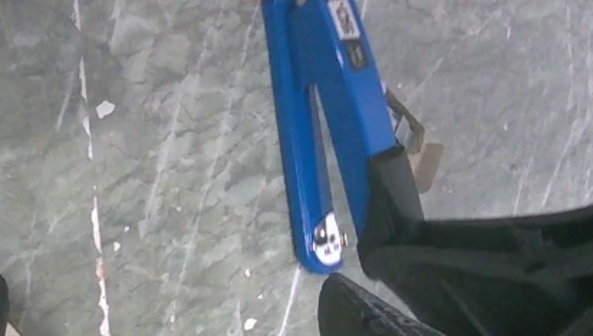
- What is the distance between the camera and the surface at (99, 246)?
A: 4.9 inches
B: 10.1 inches
C: 3.4 inches
D: 7.0 inches
- B
- If you measured from the camera, would the surface at (152, 178) or the surface at (292, 243) be closer?
A: the surface at (292, 243)
B: the surface at (152, 178)
- B
- Is the surface at (534, 119) or the surface at (94, 118) the nearer one?
A: the surface at (94, 118)
B: the surface at (534, 119)
- A
- From the camera, how far is the surface at (98, 147)?
A: 93.8 inches
B: 44.4 inches
C: 10.0 inches
D: 21.0 inches
- C
